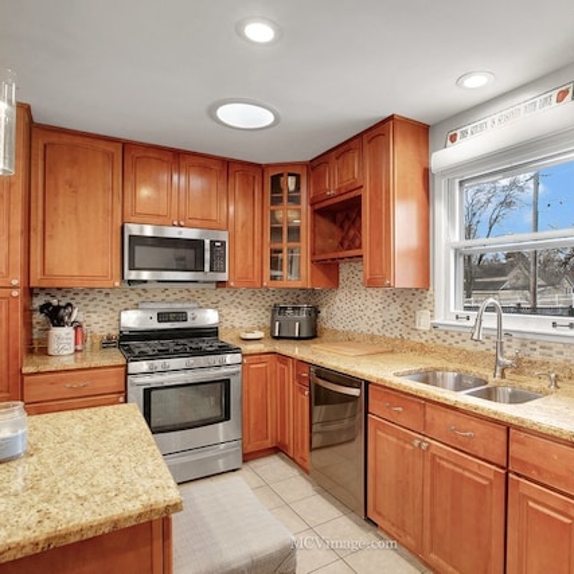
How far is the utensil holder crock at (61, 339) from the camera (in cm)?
274.0
